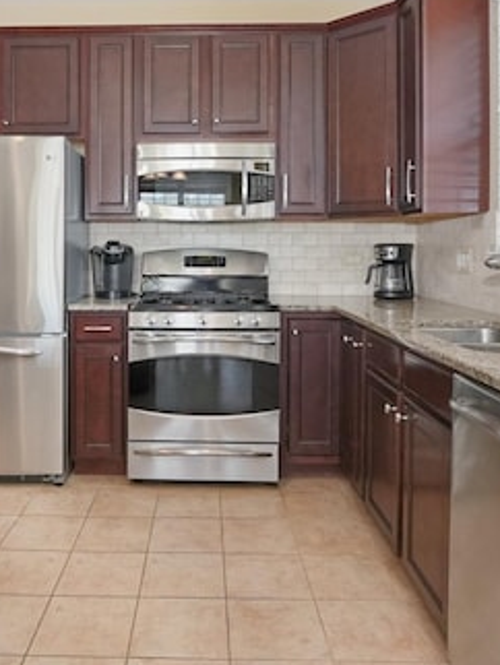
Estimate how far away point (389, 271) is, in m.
3.376
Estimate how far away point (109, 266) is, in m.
3.525
